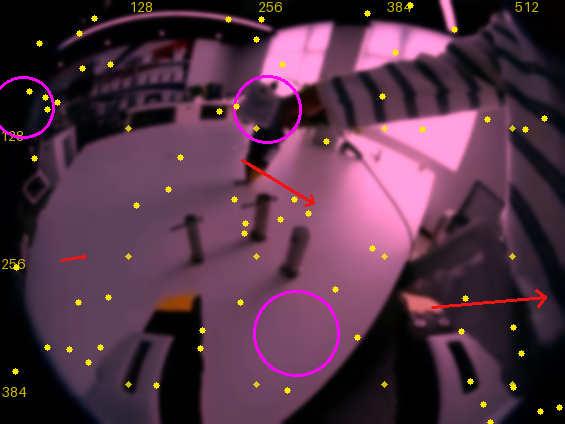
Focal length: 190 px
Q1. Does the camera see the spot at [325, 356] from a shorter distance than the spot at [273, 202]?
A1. yes

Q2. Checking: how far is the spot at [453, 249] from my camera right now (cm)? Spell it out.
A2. twenty-one centimetres

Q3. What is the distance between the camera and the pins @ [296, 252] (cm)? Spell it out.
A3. twenty centimetres

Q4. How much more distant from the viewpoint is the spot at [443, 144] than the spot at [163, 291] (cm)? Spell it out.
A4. one hundred forty-three centimetres

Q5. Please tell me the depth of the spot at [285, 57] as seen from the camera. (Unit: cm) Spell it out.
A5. two hundred seventy-eight centimetres

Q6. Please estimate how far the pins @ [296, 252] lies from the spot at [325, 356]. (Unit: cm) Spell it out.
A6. twelve centimetres

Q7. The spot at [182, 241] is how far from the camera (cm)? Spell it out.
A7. twenty-two centimetres

